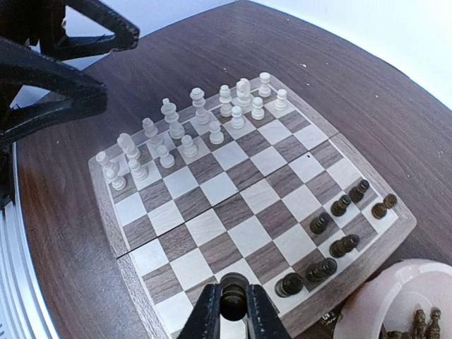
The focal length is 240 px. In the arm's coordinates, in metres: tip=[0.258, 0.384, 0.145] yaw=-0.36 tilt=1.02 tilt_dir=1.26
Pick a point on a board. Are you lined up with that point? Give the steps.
Board: pixel (233, 208)
Where the gripper would land if lowered vertically: (233, 295)
Gap right in the image ≈ -0.007 m
Gap up in the image ≈ 0.089 m
Image right, in the arm's axes = (cos(yaw), sin(yaw)) = (cos(-0.36), sin(-0.36)) = (0.936, -0.352)
Image up, in the arm's axes = (-sin(yaw), cos(yaw)) = (0.352, 0.936)
Move = gap right * image right + gap up * image up = -0.007 * (0.936, -0.352) + 0.089 * (0.352, 0.936) = (0.025, 0.086) m
New position = tip + move = (0.258, 0.384) + (0.025, 0.086) = (0.283, 0.470) m
Distance to move = sqrt(0.025^2 + 0.086^2) = 0.090 m
Lined up (within 0.02 m)? 0.090 >= 0.02, so no
